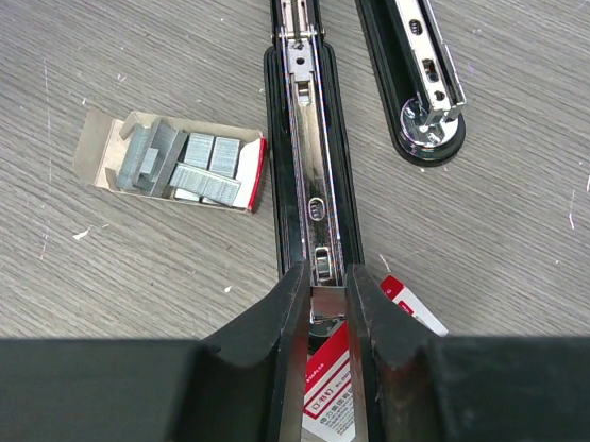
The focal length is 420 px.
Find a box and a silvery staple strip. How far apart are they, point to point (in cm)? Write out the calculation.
Box: pixel (104, 137), depth: about 20.4 cm
Silvery staple strip: pixel (204, 183), depth: about 20.1 cm
Difference in the image plane: about 5.6 cm
Depth difference = 20.4 - 20.1 = 0.3 cm
Distance = sqrt(difference in the image plane^2 + depth difference^2) = sqrt(5.6^2 + 0.3^2) = 5.6 cm
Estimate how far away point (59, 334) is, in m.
0.197
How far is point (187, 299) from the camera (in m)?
0.200
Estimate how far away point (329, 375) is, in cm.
16.0
